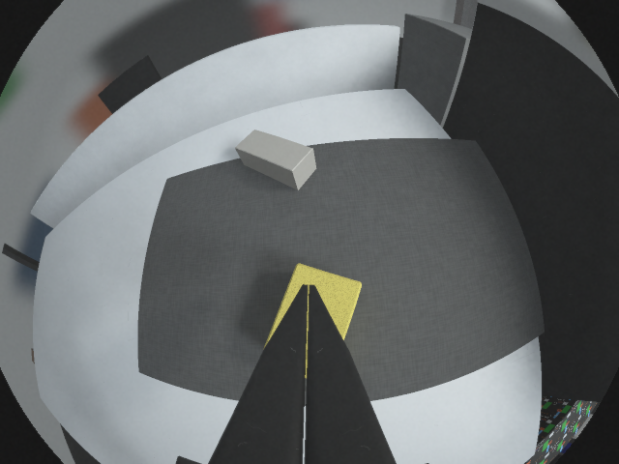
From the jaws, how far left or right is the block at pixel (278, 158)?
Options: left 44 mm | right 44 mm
left 44 mm
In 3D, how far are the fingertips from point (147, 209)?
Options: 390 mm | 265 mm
390 mm
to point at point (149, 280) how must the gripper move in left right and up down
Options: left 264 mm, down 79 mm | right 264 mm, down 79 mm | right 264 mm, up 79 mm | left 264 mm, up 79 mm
left 264 mm, down 79 mm
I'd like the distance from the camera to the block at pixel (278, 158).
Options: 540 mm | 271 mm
271 mm
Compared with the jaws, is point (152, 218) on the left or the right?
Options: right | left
left
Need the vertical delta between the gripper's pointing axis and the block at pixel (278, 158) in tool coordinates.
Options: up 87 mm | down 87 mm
up 87 mm
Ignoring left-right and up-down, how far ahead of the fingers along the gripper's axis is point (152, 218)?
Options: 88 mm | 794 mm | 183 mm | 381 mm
183 mm
